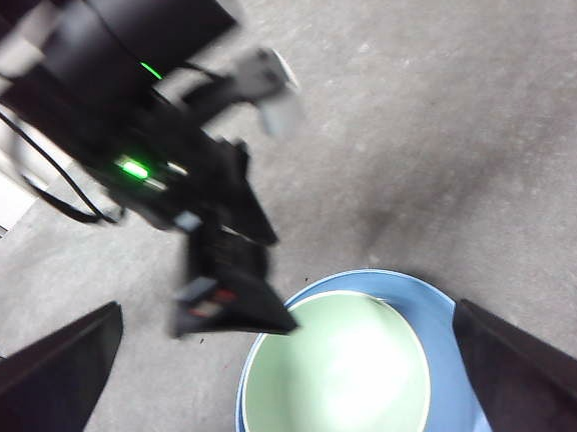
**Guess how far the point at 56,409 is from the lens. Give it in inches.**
roughly 3.7 in

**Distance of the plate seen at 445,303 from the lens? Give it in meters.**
roughly 0.345 m

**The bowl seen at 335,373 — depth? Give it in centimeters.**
roughly 36.9 cm

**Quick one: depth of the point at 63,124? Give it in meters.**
roughly 0.213 m

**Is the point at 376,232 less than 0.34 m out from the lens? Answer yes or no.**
no

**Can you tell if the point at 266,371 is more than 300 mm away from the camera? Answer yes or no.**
yes

